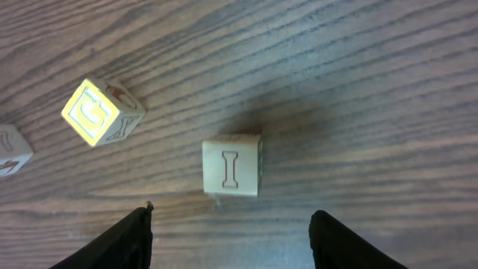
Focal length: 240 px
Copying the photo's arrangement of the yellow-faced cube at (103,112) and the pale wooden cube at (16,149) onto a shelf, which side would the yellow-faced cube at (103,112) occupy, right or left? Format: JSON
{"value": "right"}
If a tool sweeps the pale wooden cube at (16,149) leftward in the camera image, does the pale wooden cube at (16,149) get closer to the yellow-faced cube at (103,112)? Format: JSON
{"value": "no"}
